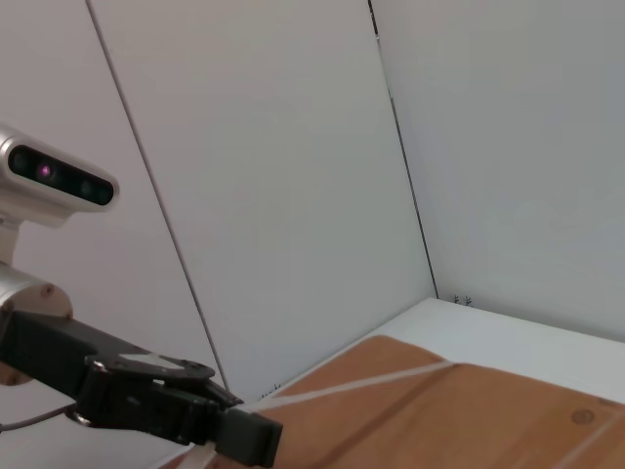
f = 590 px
Which lies at a shorter distance from the camera: the point at [493, 179] or the box at [468, 409]?
Answer:
box at [468, 409]
At what distance from the camera does the point at [179, 277] appear? (in inches) Just the number.
Answer:
30.9
What's the depth of the point at [397, 335] in this frame? (in inches) Just the number.
Answer:
38.0
From where this photo was taken, how far away is the point at [132, 182]? (in inches) Just the number.
Answer:
29.1
Which is the more distant of the point at [519, 360] and the point at [37, 77]?
Answer:
point at [519, 360]
